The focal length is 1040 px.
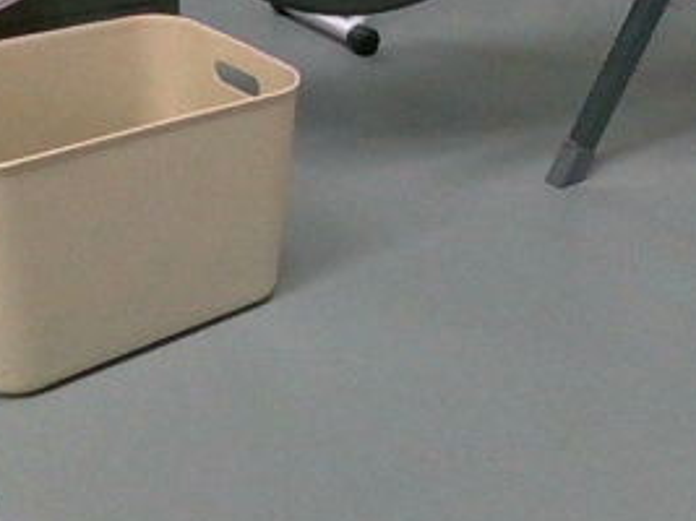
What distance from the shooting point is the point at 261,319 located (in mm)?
1101

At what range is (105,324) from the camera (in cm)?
100.9

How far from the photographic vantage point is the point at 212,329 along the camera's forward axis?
1072 millimetres

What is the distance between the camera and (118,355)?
1036 mm

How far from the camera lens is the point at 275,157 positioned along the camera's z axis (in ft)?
3.49

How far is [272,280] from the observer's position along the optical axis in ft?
3.75
